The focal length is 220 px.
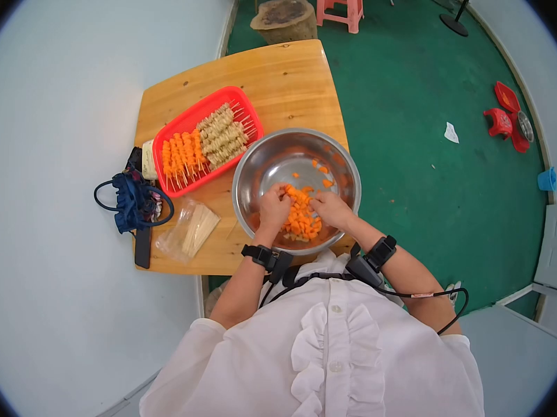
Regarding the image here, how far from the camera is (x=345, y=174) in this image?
462mm

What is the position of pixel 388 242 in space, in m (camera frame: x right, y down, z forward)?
(0.188, 0.059, 0.331)

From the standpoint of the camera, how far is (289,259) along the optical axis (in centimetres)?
43.0

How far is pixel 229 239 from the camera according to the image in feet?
1.89

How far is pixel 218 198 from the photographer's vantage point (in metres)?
0.59

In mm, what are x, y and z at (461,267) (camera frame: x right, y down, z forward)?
(1303, 413, 1058)

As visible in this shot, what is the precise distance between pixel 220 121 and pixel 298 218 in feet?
1.12

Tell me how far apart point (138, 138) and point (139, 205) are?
33.7 centimetres

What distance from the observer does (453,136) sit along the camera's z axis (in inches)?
42.94

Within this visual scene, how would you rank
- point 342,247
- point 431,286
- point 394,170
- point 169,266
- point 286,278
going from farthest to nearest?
1. point 394,170
2. point 169,266
3. point 342,247
4. point 286,278
5. point 431,286

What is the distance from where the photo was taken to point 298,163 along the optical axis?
1.812ft

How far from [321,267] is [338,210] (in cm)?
11.3

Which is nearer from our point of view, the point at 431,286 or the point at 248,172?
the point at 431,286

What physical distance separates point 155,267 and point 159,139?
0.42 meters

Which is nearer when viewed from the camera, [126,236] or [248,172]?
[248,172]

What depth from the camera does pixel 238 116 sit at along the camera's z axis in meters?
0.57

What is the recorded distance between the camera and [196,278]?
1142 mm

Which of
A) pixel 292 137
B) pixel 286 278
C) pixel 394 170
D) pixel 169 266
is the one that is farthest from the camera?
pixel 394 170

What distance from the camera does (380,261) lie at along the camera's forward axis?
33.6 cm

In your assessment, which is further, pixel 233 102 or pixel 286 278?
pixel 233 102

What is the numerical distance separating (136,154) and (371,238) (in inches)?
29.33

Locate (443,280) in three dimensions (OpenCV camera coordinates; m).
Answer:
(1.144, 0.496, 1.092)

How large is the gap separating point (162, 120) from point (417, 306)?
90.5 centimetres
